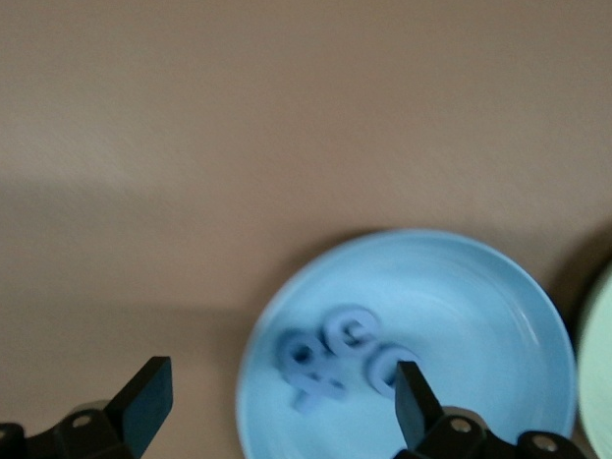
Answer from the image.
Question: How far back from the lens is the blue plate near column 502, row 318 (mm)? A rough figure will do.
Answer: ~230 mm.

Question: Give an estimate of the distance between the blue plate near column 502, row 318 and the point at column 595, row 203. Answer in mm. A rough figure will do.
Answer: ~98 mm.

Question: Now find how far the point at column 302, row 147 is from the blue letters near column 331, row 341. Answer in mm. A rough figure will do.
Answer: ~116 mm.

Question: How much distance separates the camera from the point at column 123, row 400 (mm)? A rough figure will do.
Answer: ~117 mm.

